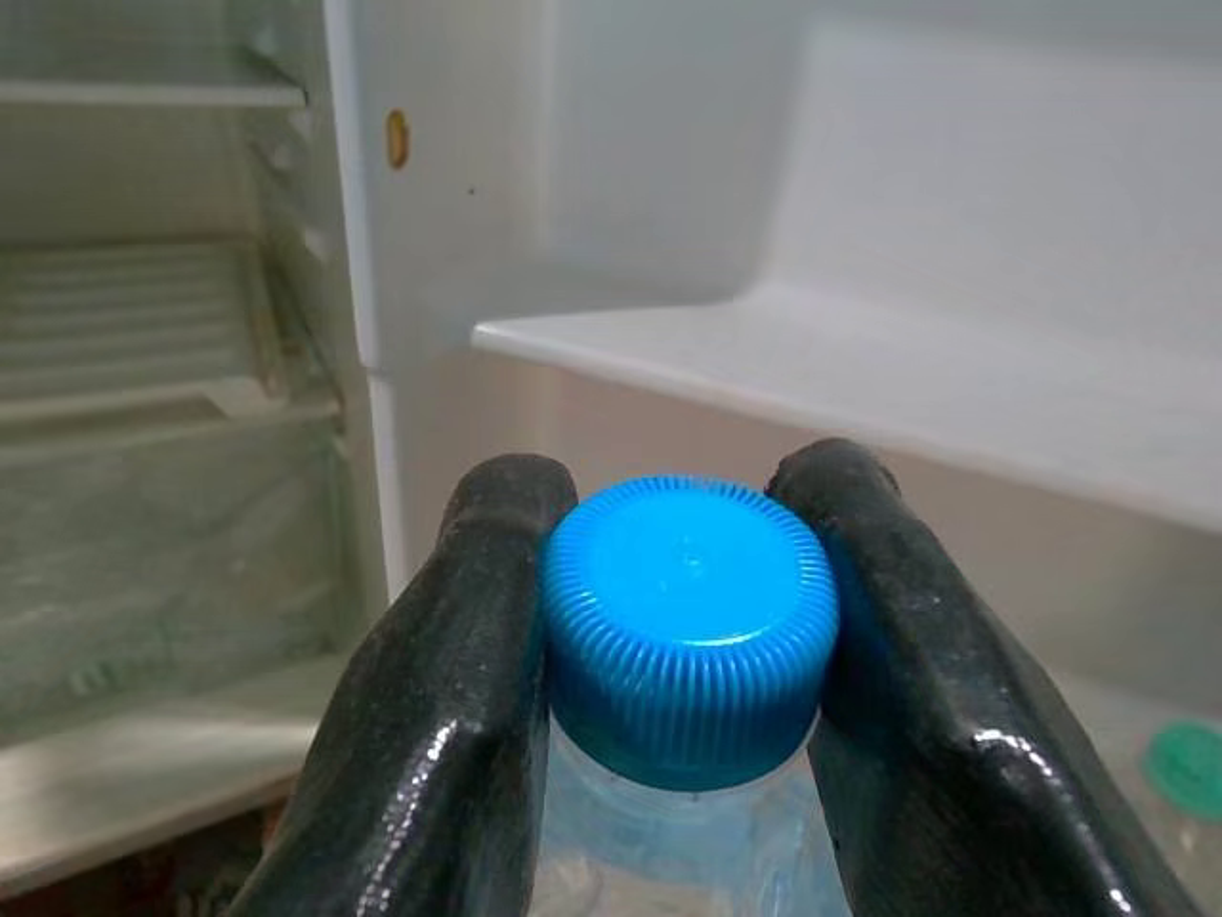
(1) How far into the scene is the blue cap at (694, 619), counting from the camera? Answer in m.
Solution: 0.070 metres
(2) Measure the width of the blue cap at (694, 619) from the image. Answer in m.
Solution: 0.026 metres
